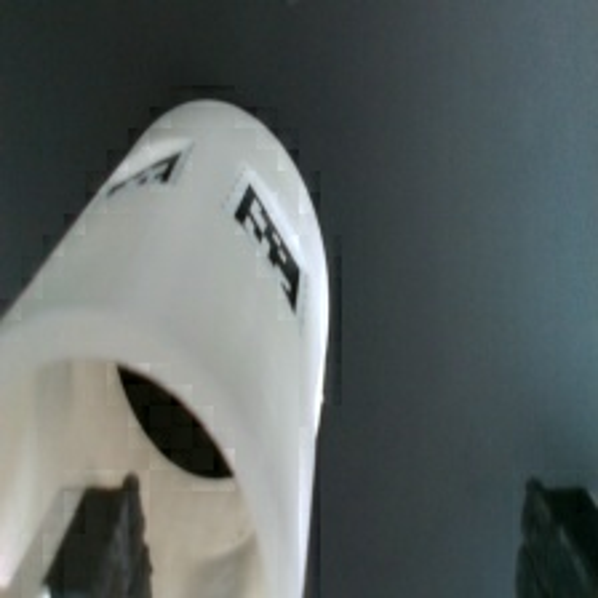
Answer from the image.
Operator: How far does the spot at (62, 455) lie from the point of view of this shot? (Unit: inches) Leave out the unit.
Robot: 4.5
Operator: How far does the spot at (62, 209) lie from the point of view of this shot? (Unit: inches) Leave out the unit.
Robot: 6.2
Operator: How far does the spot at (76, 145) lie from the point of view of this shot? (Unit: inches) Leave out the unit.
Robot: 6.1
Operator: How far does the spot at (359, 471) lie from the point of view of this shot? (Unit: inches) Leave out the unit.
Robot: 6.9
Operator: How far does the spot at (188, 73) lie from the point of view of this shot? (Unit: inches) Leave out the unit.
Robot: 6.0
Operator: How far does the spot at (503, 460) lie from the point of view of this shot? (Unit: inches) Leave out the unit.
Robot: 7.0
